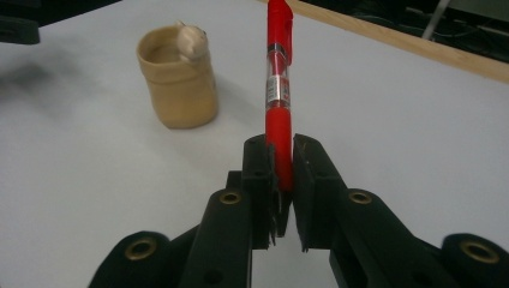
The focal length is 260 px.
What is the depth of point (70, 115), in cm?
30.0
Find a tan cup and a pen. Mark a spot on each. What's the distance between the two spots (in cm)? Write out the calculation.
Tan cup: at (180, 82), depth ≈ 24.0 cm
Pen: at (280, 15), depth ≈ 15.2 cm
Offset across the image ≈ 8.5 cm
Depth offset = 24.0 − 15.2 = 8.8 cm
Distance = √(offset across the image² + depth offset²) = √(8.5² + 8.8²) = 12.2 cm
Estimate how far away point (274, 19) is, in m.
0.151
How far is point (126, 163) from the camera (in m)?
0.254
